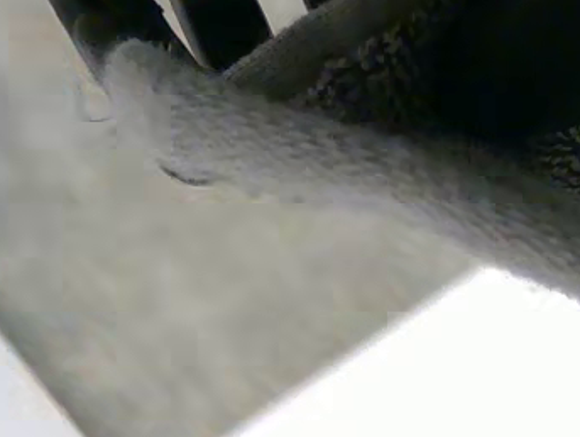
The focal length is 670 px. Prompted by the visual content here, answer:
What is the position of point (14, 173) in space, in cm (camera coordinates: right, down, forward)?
(-24.2, -4.1, 63.0)

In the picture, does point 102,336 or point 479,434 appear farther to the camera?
point 102,336

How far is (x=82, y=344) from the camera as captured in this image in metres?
0.666

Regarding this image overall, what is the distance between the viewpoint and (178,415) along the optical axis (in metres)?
0.688

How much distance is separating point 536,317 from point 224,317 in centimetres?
29.9

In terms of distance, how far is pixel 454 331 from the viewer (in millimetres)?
615

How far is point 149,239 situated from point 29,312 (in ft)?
0.411

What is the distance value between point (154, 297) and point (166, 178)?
11.5 centimetres

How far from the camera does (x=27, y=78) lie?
615 millimetres

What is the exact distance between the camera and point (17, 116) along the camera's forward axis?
62.0 centimetres

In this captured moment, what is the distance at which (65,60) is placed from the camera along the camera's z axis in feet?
2.017

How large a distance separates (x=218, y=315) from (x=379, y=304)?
0.527 feet

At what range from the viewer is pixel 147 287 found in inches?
25.99

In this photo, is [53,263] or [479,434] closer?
[479,434]

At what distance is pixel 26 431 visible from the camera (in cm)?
58.9

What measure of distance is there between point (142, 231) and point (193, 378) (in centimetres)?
15.5

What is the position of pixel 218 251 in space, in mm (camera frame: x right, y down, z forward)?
(-66, 31, 660)

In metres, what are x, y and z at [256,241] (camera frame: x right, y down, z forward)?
(-0.031, 0.021, 0.661)

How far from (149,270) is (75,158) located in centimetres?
12.3

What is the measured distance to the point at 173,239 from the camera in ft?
2.144

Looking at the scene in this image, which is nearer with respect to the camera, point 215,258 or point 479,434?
point 479,434
